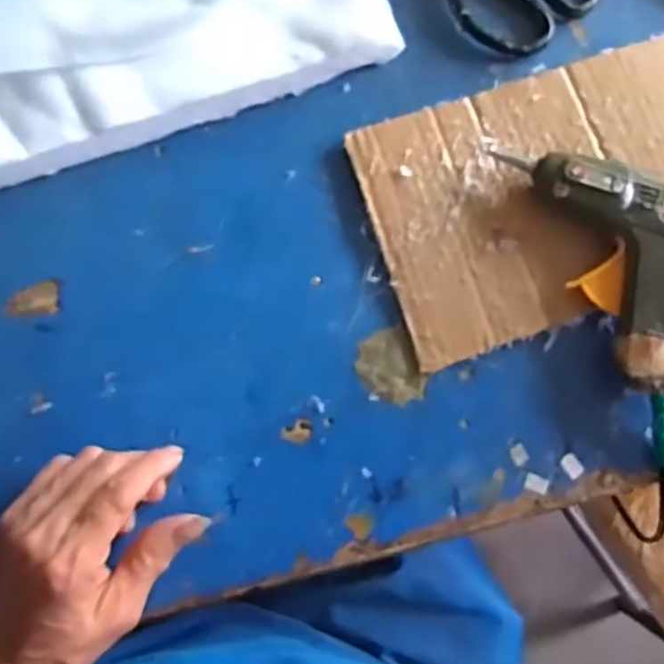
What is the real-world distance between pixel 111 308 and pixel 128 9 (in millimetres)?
175

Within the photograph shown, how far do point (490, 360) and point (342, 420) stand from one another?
0.089 m

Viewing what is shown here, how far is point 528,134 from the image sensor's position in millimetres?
401

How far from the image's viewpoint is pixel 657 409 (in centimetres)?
37.3

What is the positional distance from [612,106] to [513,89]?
0.200ft

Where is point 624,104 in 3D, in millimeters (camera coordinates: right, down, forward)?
(180, -140, 397)

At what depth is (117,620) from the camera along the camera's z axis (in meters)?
0.359

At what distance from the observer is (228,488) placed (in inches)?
15.53

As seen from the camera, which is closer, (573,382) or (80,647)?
(80,647)

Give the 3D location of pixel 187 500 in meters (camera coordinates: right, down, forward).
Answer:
(-0.074, 0.085, 0.394)

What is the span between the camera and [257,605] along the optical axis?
1.379ft

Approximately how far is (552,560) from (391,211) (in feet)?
2.556

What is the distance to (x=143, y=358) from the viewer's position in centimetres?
40.7

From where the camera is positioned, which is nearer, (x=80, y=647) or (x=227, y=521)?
(x=80, y=647)

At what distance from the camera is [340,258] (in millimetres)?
403

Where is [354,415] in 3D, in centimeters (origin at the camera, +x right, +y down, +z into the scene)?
(1.5, 4.2, 39.4)

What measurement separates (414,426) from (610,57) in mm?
255

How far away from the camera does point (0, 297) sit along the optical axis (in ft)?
1.357

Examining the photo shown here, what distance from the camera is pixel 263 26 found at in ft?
1.284

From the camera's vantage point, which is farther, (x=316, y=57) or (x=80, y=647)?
(x=316, y=57)

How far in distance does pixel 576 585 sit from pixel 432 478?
0.734 m
